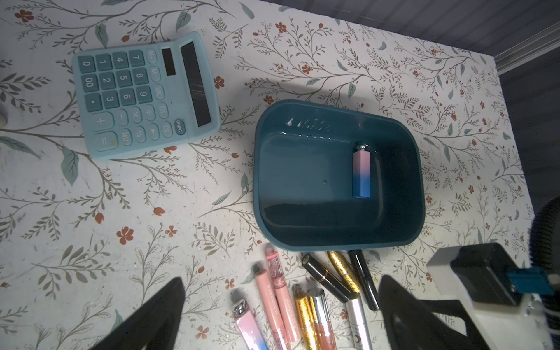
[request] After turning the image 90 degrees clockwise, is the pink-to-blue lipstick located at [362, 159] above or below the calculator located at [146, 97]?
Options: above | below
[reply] below
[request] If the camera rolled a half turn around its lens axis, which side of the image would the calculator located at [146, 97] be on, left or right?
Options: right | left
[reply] right
